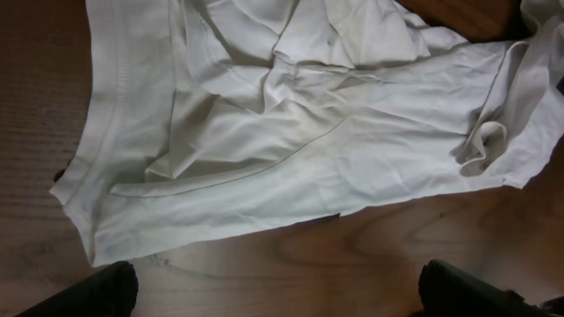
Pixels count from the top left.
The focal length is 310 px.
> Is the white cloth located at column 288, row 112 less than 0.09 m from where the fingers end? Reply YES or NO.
NO
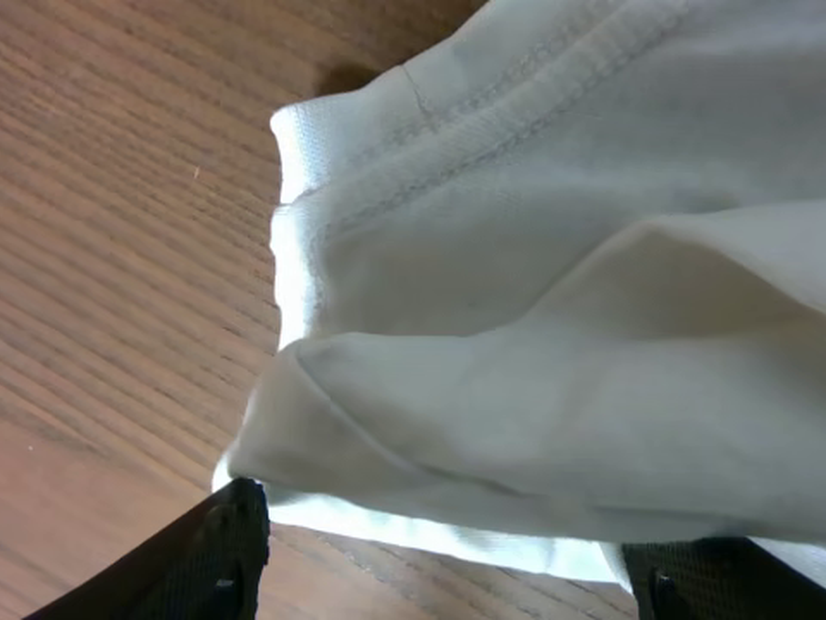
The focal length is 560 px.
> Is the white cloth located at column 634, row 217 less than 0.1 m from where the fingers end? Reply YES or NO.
YES
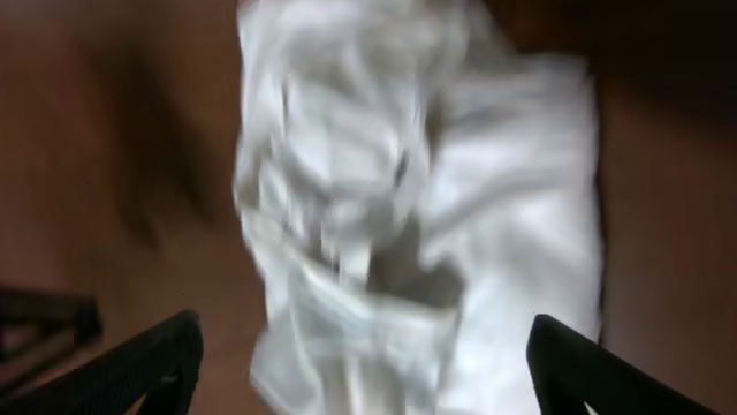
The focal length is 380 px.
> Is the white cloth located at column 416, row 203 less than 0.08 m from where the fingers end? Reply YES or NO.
NO
